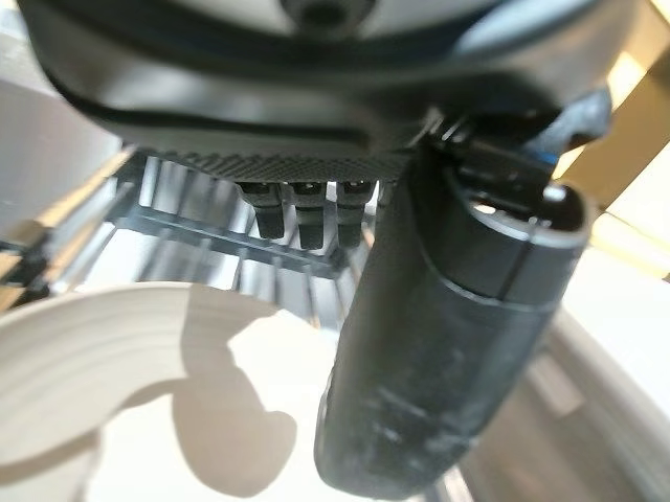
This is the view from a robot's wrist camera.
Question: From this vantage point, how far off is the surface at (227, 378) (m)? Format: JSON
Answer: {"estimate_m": 0.181}

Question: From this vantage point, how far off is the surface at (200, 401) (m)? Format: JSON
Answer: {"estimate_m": 0.168}

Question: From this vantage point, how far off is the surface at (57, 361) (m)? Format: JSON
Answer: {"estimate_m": 0.133}

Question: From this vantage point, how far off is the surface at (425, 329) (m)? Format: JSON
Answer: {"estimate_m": 0.061}

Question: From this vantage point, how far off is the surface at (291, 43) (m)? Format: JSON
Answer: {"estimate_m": 0.042}

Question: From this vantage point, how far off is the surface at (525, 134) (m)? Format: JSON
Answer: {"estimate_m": 0.053}

